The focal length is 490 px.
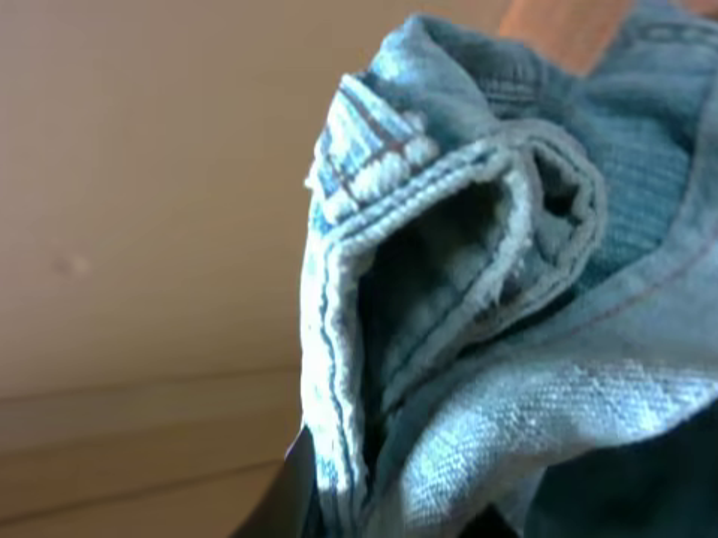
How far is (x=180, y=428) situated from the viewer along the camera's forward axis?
501mm

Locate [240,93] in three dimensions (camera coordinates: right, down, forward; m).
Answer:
(-0.074, -0.109, 0.305)

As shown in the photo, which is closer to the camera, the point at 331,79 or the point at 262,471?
the point at 331,79

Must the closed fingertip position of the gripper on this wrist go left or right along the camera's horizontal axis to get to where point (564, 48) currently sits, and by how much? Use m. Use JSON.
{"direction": "right", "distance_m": 0.126}

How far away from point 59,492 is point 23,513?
27 millimetres

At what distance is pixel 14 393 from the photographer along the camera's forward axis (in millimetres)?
428

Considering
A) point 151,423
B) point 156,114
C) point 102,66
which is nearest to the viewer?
point 102,66

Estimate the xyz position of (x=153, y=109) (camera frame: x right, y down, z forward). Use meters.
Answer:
(-0.121, -0.094, 0.291)

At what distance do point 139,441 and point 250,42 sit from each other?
1.269 ft

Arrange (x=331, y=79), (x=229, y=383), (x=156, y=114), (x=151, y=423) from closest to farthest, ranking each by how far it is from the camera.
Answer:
1. (x=156, y=114)
2. (x=331, y=79)
3. (x=151, y=423)
4. (x=229, y=383)

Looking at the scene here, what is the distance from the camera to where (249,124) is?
1.063ft

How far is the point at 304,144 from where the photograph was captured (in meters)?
0.353

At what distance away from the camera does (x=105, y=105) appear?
0.912ft

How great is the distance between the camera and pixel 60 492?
427 mm

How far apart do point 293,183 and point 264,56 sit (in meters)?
0.104

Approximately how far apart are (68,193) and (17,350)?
16.2cm

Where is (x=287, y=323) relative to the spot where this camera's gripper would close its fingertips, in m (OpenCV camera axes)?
(-0.078, 0.024, 0.425)

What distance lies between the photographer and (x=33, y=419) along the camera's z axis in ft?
1.473

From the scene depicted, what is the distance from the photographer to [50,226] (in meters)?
0.322

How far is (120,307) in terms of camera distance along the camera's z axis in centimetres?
40.3

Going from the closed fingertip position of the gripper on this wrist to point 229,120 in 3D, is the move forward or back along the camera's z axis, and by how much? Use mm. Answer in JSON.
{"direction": "forward", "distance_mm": 221}

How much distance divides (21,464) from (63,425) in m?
0.042

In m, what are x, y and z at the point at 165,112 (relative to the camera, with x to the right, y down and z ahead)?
(-0.115, -0.093, 0.295)

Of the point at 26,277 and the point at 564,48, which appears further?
the point at 26,277

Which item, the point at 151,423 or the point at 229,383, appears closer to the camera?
the point at 151,423

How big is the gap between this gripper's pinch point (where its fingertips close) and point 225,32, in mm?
257

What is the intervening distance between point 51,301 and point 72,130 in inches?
5.83
